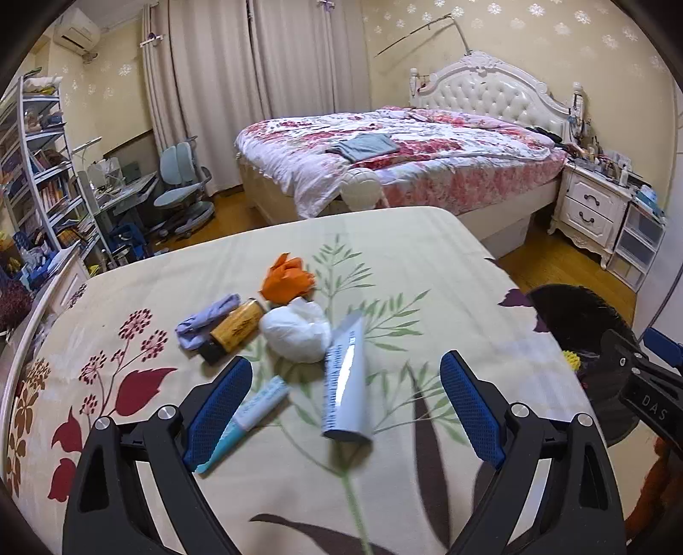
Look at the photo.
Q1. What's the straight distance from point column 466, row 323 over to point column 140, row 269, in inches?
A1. ~18.7 inches.

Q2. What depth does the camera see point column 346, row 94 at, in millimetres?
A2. ~2481 millimetres.

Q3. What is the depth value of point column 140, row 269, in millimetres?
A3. ~348 millimetres.

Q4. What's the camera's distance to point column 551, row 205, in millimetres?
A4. ~1384 millimetres.

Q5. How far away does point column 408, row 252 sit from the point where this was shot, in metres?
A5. ~0.295 metres.

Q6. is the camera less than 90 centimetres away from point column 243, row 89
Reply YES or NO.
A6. NO.

